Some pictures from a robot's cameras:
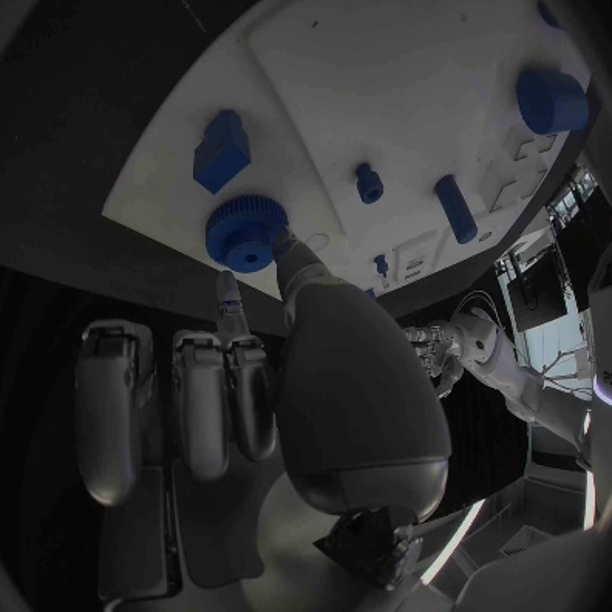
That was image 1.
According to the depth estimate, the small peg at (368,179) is 10.1 centimeters from the camera.
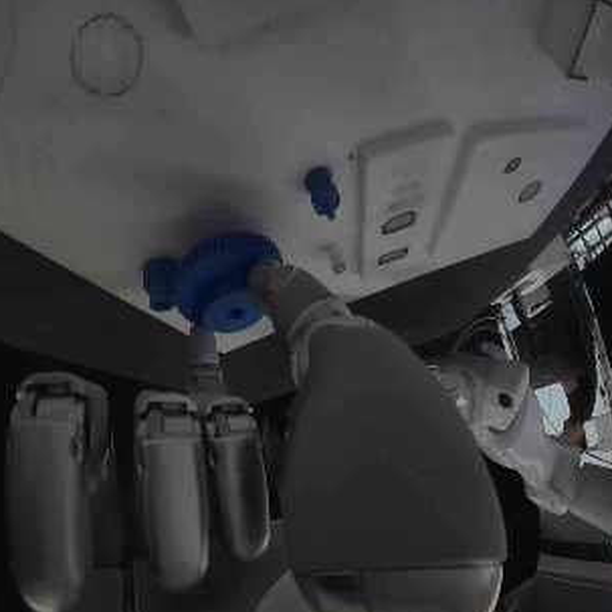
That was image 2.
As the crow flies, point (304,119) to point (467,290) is 36.4 centimeters.
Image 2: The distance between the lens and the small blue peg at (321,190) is 13.1 centimeters.
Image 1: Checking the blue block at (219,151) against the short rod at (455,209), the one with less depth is the blue block.
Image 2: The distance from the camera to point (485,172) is 15.3 centimeters.
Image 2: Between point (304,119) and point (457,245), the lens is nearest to point (304,119).
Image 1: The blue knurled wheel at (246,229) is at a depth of 12.2 centimeters.
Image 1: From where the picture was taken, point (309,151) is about 9.0 centimeters away.
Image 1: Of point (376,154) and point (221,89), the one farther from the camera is point (376,154).
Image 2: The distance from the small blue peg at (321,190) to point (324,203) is 0.5 centimeters.
